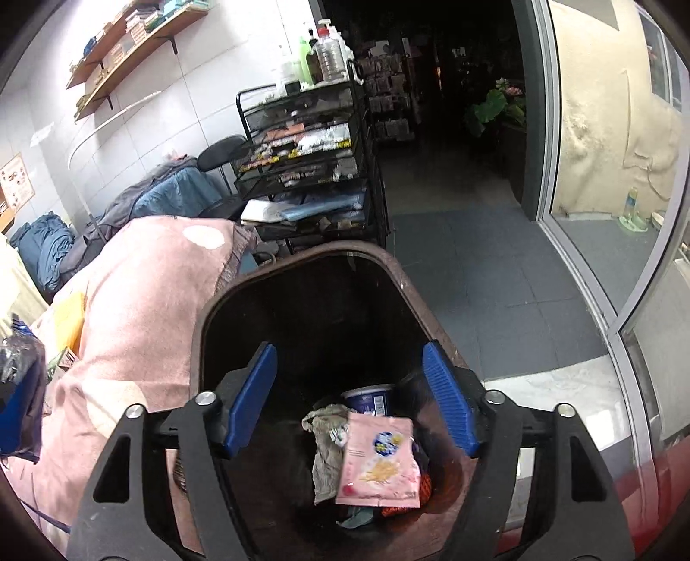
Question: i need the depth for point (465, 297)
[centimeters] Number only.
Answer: 99.1

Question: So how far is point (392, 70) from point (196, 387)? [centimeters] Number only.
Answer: 319.0

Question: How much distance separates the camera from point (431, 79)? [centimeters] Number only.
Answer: 234.4

